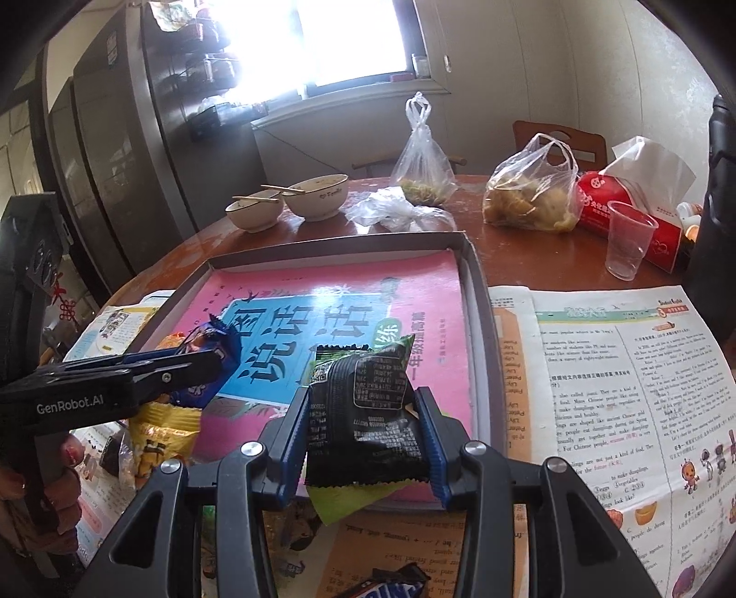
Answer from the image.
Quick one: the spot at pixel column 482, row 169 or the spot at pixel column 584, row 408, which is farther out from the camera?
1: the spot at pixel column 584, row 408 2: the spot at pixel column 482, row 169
2

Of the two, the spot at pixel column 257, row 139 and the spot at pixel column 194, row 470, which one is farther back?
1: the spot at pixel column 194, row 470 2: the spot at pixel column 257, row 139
2

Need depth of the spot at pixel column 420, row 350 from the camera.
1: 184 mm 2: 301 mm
1

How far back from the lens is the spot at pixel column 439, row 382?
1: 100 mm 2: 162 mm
2

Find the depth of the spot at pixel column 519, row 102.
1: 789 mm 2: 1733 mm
1

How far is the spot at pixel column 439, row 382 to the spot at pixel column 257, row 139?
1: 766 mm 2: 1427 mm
2

